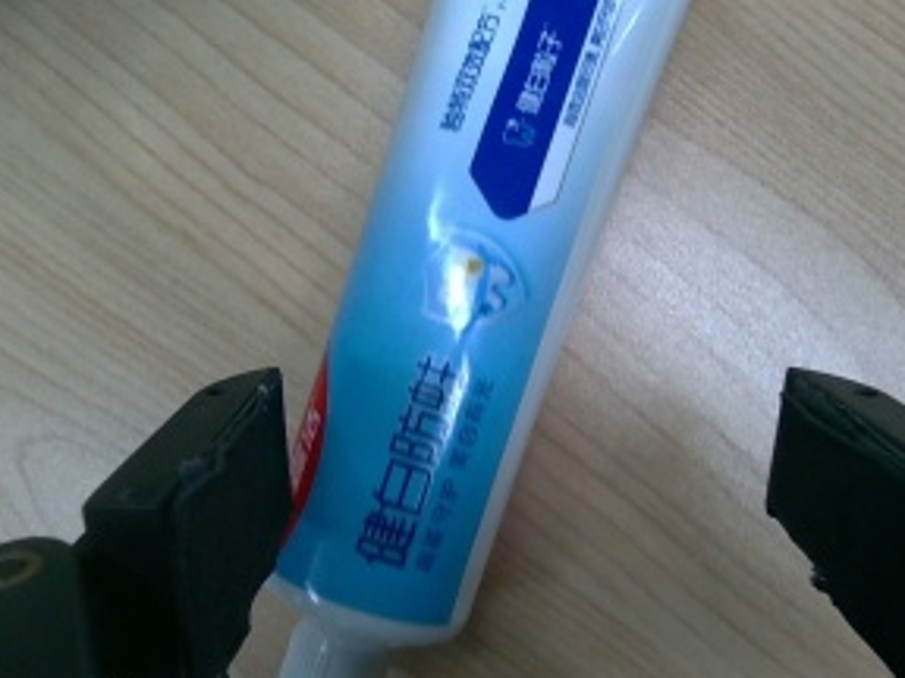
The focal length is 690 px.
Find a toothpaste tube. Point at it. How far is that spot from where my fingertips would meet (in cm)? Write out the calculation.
Where the fingertips would meet: at (524, 409), depth: about 11.2 cm
Toothpaste tube: at (482, 309), depth: about 10.5 cm
Ahead = object depth - fingertip depth = 10.5 - 11.2 = -0.7 cm
Right of the fingertips: about -0.7 cm
Down from the fingertips: about -1.6 cm
Distance = sqrt(ahead^2 + right^2 + down^2) = sqrt((-0.7)^2 + (-0.7)^2 + (-1.6)^2) = 1.9 cm
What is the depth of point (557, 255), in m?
0.110
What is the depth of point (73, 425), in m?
0.146
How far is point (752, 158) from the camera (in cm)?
13.4
